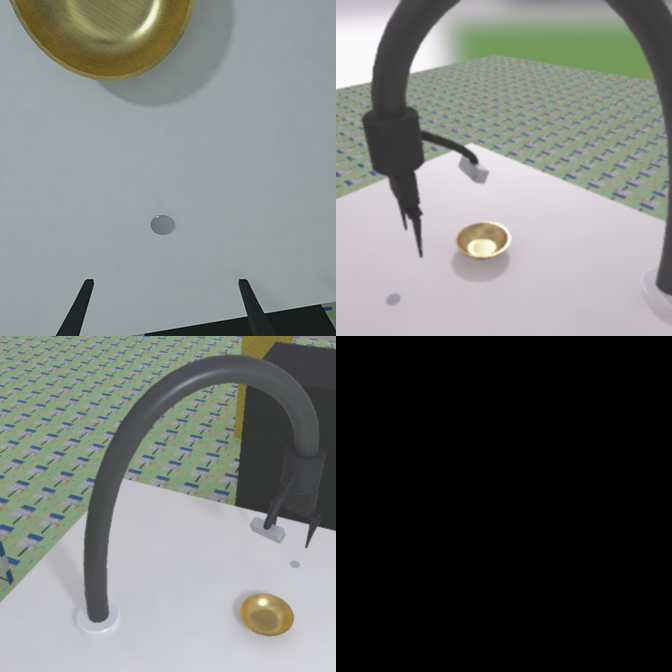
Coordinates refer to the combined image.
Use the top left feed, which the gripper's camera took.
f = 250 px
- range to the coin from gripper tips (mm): 115
